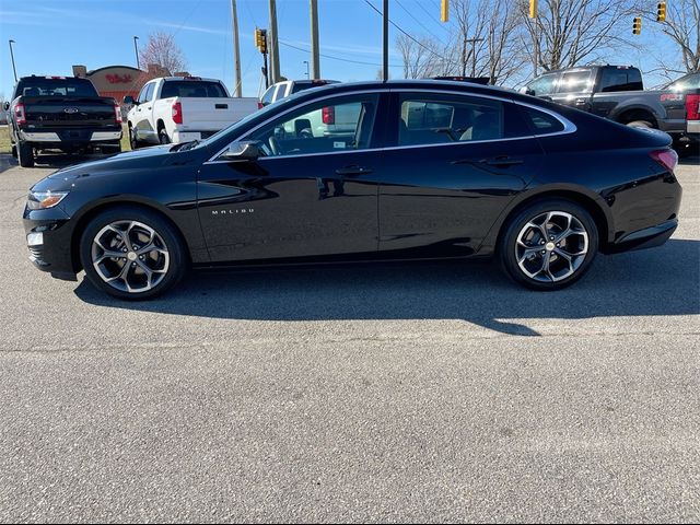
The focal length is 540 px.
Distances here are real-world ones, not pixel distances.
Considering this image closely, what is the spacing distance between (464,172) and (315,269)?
53.9 inches

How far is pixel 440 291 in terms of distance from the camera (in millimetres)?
4441

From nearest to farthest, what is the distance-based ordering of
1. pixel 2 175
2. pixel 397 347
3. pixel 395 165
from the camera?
pixel 397 347, pixel 395 165, pixel 2 175

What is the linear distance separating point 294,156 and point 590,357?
7.97ft

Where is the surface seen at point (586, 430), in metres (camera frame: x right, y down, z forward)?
(1.13, 0.80, 2.58)

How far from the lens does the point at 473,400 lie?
2.84 m

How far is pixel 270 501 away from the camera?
2145 mm

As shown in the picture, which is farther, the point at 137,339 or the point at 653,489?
the point at 137,339

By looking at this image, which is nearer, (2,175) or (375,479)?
(375,479)

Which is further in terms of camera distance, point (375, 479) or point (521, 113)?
point (521, 113)

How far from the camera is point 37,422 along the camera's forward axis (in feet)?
8.80

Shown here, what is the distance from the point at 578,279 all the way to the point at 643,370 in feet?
4.59

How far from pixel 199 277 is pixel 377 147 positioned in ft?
6.52

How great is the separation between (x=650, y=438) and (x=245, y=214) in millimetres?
2898

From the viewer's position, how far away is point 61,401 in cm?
287

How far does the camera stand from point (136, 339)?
3.61 meters

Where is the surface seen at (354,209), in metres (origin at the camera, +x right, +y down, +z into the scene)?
(0.04, -0.40, 4.09)

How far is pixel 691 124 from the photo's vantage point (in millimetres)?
10875

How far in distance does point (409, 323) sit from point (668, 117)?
1030cm

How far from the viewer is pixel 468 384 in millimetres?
3000

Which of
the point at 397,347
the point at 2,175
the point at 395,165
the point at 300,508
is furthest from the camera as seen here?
the point at 2,175

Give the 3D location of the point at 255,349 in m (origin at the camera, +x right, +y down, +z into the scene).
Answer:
(-0.60, 0.55, 3.44)

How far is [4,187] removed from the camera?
10477 mm
